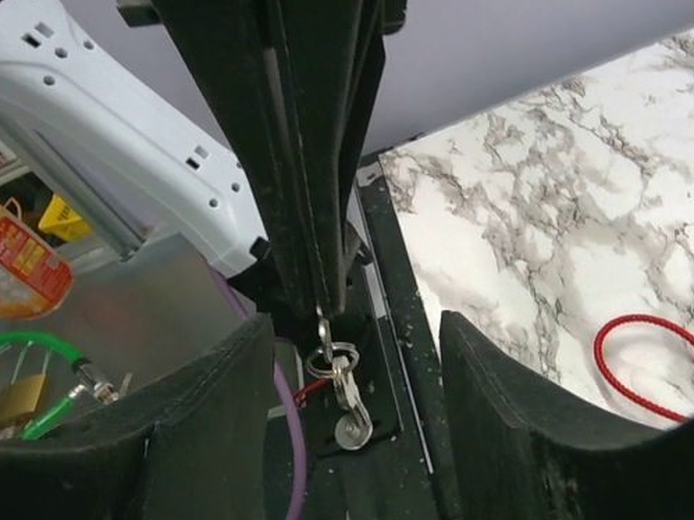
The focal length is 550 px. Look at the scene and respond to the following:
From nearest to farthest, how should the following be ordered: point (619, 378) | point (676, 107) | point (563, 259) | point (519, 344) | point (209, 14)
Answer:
point (209, 14) → point (619, 378) → point (519, 344) → point (563, 259) → point (676, 107)

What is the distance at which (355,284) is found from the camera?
50.8 centimetres

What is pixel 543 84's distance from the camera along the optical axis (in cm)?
64.7

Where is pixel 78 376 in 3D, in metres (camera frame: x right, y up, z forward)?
(-0.267, -0.116, 0.557)

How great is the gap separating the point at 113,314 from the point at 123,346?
59 mm

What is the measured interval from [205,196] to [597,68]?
468 millimetres

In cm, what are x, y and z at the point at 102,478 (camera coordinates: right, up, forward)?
(-2.5, -2.2, 5.6)

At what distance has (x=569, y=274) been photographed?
16.95 inches

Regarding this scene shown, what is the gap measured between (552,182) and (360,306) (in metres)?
0.214

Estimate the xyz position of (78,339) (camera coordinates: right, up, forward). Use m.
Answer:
(-0.298, -0.089, 0.622)

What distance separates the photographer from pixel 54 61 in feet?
1.015

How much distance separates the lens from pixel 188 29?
0.098 meters

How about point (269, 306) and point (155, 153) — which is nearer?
point (155, 153)

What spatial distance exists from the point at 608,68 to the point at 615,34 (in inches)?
2.90

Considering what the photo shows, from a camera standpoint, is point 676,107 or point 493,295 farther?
point 676,107

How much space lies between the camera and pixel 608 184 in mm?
474

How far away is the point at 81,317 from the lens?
64.6cm

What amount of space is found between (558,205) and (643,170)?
0.080 m

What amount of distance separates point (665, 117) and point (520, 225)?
0.594 ft

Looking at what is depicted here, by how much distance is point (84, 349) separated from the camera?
60.5 cm

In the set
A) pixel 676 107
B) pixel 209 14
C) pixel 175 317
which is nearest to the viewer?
pixel 209 14

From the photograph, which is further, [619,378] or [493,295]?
[493,295]

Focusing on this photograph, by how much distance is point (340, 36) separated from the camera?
0.329ft
